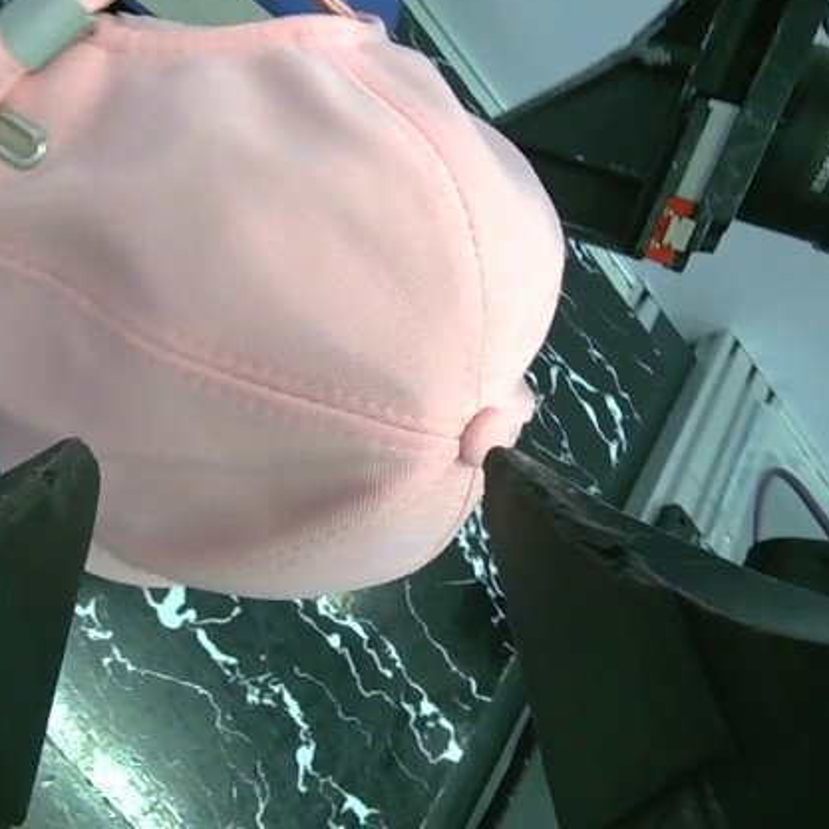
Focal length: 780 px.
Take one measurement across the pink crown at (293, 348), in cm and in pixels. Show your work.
Physical size ≈ 16.9 cm
Edge pixels: (3, 10), (453, 535)
Apparent size = sqrt((453 - 3)^2 + (535 - 10)^2) = 691 px
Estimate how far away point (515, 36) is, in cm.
65.8
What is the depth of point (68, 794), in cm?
31.9
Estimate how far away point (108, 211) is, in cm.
16.9
